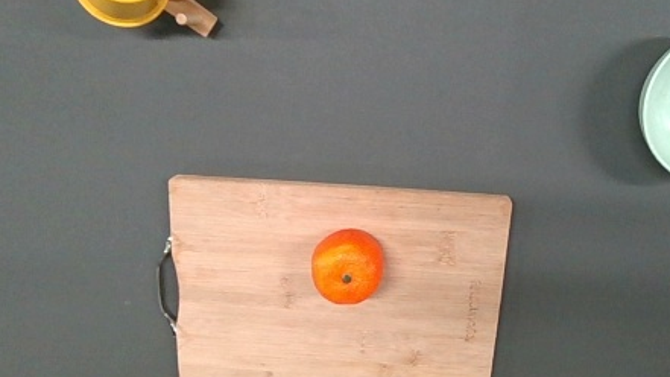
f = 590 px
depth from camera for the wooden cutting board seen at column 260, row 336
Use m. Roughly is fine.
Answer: Relative to the camera, the wooden cutting board seen at column 260, row 336 sits at a depth of 0.61 metres.
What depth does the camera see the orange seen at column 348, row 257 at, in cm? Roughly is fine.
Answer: The camera is separated from the orange seen at column 348, row 257 by 52 centimetres.
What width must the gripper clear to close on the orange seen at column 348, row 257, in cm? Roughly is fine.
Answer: The real-world width of the orange seen at column 348, row 257 is close to 6 centimetres.
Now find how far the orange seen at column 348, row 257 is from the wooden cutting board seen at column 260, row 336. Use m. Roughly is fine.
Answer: A straight line from the wooden cutting board seen at column 260, row 336 to the orange seen at column 348, row 257 would be 0.16 metres long.
